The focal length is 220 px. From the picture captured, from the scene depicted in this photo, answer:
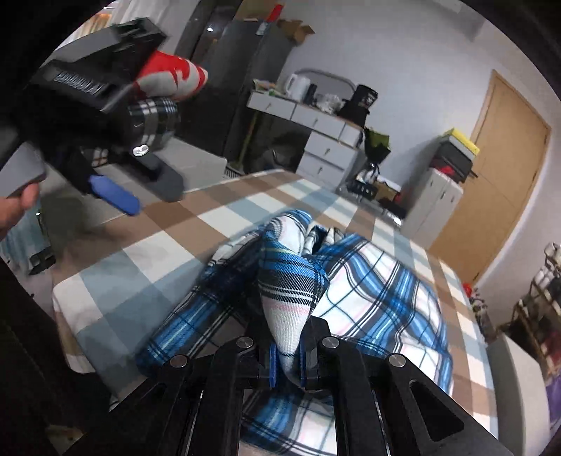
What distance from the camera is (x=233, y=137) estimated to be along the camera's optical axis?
1700 millimetres

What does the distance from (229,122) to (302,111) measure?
25.41 inches

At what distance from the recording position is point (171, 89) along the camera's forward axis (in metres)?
0.277

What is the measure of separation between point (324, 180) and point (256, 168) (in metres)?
0.646

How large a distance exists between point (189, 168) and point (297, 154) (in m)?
1.452

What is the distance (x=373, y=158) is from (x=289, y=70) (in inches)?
48.27

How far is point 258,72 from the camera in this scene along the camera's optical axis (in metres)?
1.414

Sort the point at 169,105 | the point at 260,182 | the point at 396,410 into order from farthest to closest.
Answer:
the point at 260,182
the point at 169,105
the point at 396,410

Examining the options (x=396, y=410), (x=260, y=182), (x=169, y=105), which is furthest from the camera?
(x=260, y=182)

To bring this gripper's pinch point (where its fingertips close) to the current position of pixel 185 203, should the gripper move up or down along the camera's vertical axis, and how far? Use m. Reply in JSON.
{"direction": "up", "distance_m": 0.099}

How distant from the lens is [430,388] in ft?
0.153

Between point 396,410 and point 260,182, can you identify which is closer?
point 396,410

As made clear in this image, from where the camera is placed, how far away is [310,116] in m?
1.362

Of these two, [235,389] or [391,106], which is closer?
[235,389]

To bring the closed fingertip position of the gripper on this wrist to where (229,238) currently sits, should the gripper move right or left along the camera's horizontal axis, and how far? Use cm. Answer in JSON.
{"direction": "left", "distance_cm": 7.7}

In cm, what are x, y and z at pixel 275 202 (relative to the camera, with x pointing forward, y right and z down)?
(43.3, -2.0, -7.9)

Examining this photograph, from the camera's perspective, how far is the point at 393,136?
1.553 meters

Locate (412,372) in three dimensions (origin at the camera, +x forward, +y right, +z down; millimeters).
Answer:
(56, 45, 46)

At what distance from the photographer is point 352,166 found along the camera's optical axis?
57.43 inches

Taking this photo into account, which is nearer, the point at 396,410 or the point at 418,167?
the point at 396,410

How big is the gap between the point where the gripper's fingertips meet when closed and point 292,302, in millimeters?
42

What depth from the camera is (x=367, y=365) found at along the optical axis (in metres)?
0.068

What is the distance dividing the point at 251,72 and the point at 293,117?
0.574m

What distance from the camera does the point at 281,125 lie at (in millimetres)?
1820

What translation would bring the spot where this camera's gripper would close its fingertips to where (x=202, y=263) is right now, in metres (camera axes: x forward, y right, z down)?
(0.104, -0.095, -0.012)

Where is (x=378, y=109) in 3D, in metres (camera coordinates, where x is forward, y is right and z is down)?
(1.507, 0.812, -1.153)

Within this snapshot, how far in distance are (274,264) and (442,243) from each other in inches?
88.14
